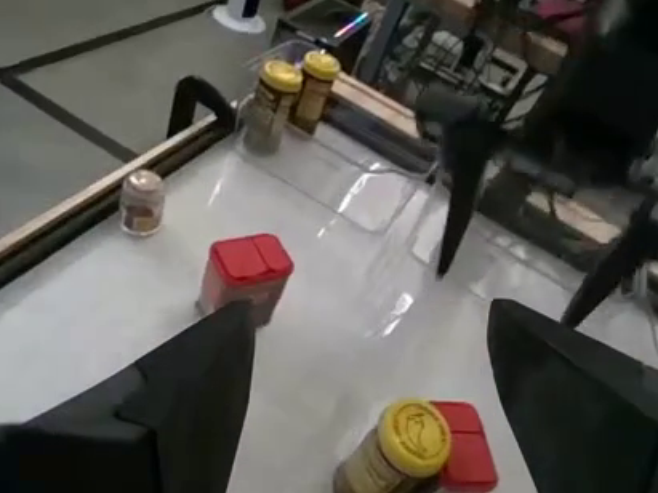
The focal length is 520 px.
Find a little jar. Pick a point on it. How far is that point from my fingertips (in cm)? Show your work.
Where the fingertips would meet: pixel (378, 325), depth ≈ 11.0 cm
Little jar: pixel (141, 197), depth ≈ 49.2 cm
Forward = object depth - fingertip depth = 49.2 - 11.0 = 38.2 cm
Right of the fingertips ≈ -18.9 cm
Down from the fingertips ≈ -5.4 cm
Distance = √(forward² + right² + down²) = √(38.2² + (-18.9)² + (-5.4)²) = 43.0 cm
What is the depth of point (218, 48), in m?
2.695
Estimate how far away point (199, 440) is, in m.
0.071
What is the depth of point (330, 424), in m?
0.446
